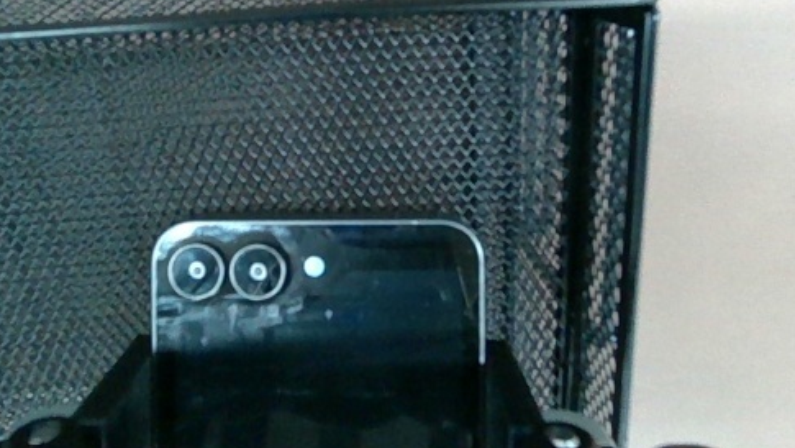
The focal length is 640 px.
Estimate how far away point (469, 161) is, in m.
0.28
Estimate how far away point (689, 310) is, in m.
0.32
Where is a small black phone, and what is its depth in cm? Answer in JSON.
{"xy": [320, 347], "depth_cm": 14.2}
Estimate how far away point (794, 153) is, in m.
0.29
